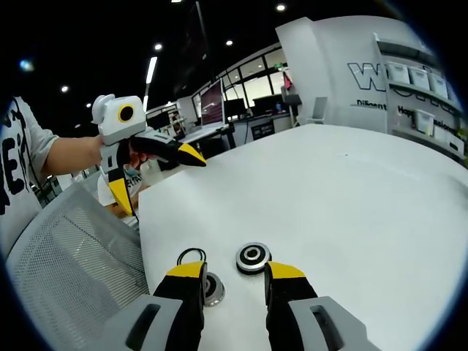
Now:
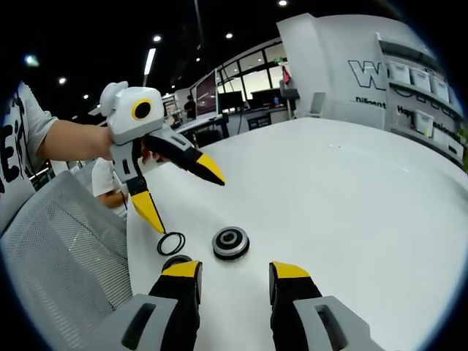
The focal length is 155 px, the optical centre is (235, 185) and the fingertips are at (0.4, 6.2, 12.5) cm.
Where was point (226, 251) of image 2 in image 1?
[250, 266]
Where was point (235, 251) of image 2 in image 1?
[259, 267]
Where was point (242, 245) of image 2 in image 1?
[265, 260]
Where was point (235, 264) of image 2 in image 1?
[259, 278]
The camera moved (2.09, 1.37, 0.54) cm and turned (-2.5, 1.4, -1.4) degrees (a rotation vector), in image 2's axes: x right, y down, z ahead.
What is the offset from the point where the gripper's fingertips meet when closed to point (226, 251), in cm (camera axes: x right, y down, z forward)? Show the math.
Match in image 1: (250, 266)
Lens distortion: too large to triangulate
Depth ≈ 15.8 cm
Right of the camera ≈ -1.0 cm
Down from the camera ≈ 7.1 cm
Offset = (right, down, depth) - fingertips = (-1.0, 7.1, 15.8) - (0.4, 6.2, 12.5) = (-1.4, 0.9, 3.3) cm
Between the fingers? no
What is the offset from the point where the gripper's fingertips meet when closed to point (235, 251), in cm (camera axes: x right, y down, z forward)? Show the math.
Match in image 1: (259, 267)
Lens distortion: too large to triangulate
Depth ≈ 15.6 cm
Right of the camera ≈ 0.0 cm
Down from the camera ≈ 7.1 cm
Offset = (right, down, depth) - fingertips = (0.0, 7.1, 15.6) - (0.4, 6.2, 12.5) = (-0.4, 0.9, 3.1) cm
Between the fingers? no
